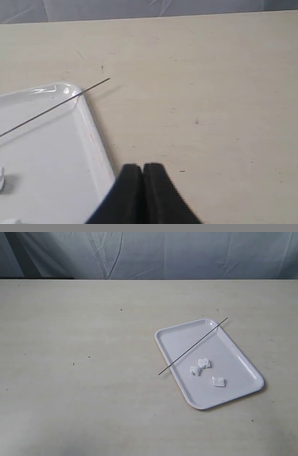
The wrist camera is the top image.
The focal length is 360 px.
1. Does the spot at pixel [267, 143] or the spot at pixel [195, 80] sit farther from the camera?
Looks like the spot at pixel [195, 80].
2. Does the tray @ [90, 131] or the spot at pixel [32, 204] sit farther from the camera?
Looks like the tray @ [90, 131].
3. Does the spot at pixel [104, 156] or the spot at pixel [83, 93] sit farther from the camera?
Looks like the spot at pixel [83, 93].
